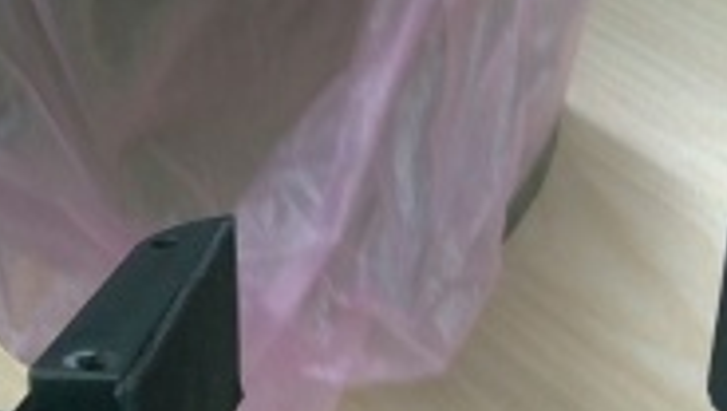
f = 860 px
**How far off is the spot at 610,33 from whoever took this picture?**
~29.3 cm

**What's farther from the viewpoint: the spot at 606,310 or the spot at 598,45?**
The spot at 598,45

**Find the depth of the spot at 681,132.**
~26.1 cm

**Estimate the distance between the camera and the spot at 685,373.**
~21.9 cm

